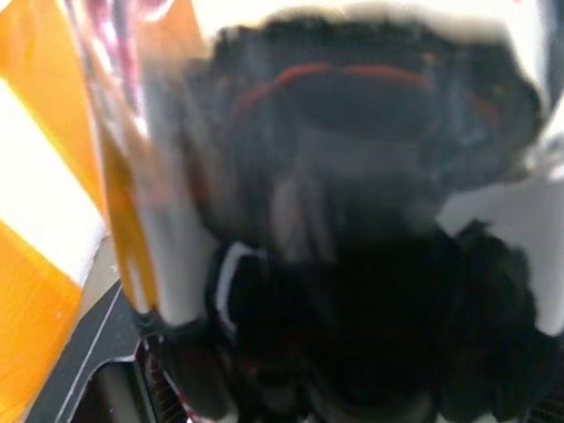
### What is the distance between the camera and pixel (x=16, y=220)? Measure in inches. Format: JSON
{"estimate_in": 5.6}

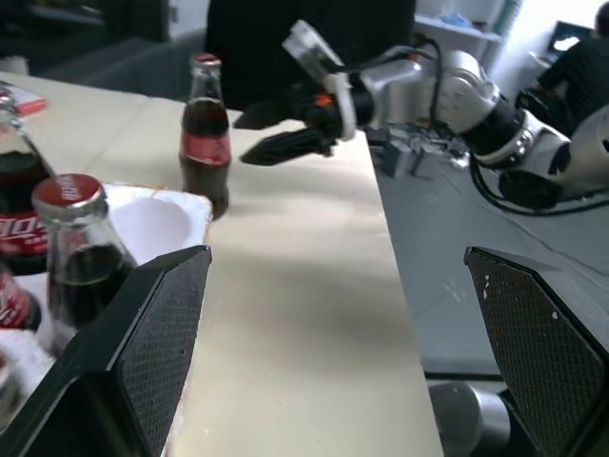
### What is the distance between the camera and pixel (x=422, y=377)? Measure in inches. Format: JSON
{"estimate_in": 12.9}

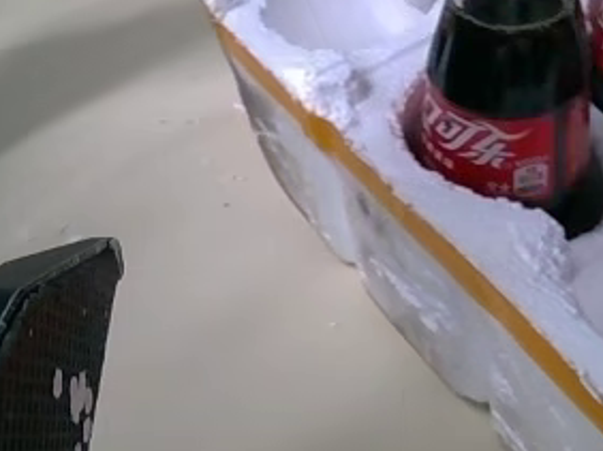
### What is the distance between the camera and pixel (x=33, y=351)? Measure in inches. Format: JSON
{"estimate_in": 2.9}

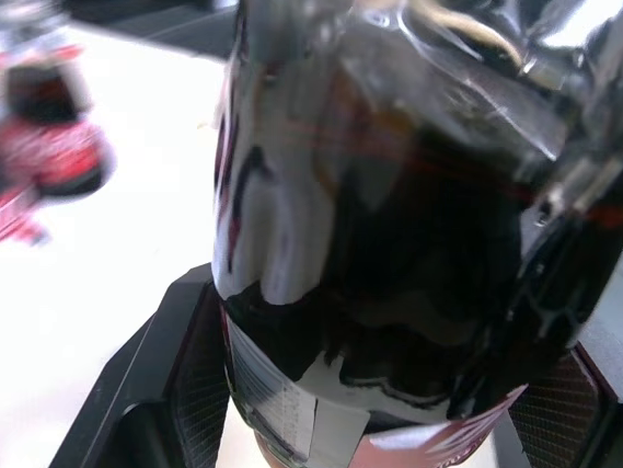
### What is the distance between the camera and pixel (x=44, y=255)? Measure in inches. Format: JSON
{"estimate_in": 9.1}

